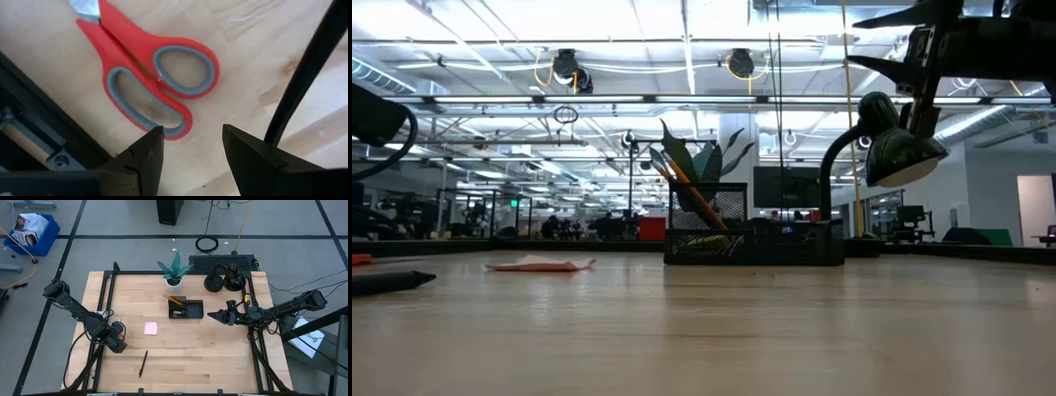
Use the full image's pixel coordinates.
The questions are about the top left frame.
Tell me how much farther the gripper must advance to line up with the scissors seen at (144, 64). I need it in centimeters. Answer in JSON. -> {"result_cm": 3.0}
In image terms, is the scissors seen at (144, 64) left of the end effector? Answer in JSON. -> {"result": true}
